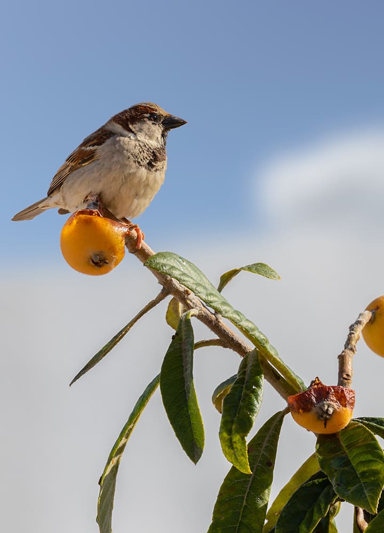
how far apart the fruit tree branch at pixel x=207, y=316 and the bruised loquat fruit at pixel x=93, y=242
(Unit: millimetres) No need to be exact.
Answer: Around 83 millimetres
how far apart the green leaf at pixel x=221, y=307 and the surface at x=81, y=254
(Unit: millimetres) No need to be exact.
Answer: Around 105 millimetres
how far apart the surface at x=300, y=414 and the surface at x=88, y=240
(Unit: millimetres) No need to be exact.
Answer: Around 168 millimetres
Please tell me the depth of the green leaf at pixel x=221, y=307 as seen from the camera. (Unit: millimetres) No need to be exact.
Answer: Around 479 millimetres
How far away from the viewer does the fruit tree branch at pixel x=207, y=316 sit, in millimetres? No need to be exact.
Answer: Around 525 millimetres
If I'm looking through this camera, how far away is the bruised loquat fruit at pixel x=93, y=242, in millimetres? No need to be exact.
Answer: Around 531 millimetres
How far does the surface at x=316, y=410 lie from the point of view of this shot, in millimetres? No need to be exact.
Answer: Around 467 millimetres
